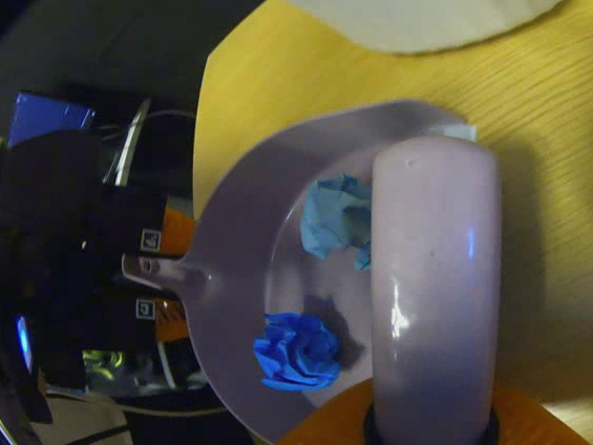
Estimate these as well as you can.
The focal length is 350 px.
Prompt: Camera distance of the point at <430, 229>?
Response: About 0.078 m.

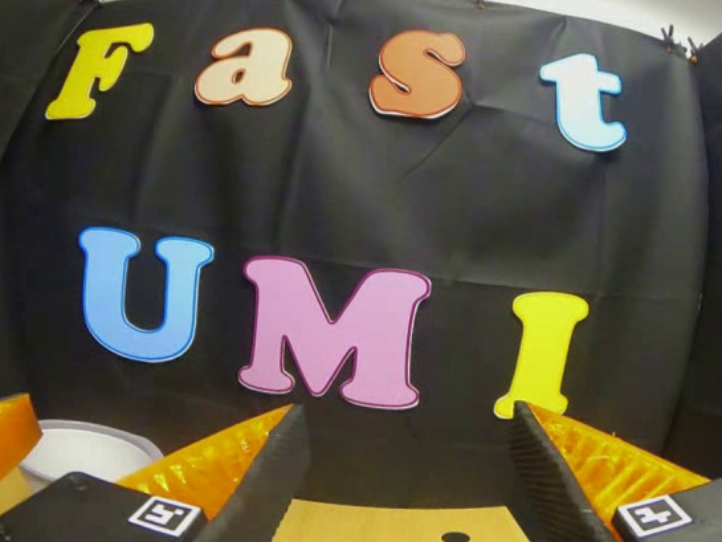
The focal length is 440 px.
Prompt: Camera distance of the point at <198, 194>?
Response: About 0.721 m.

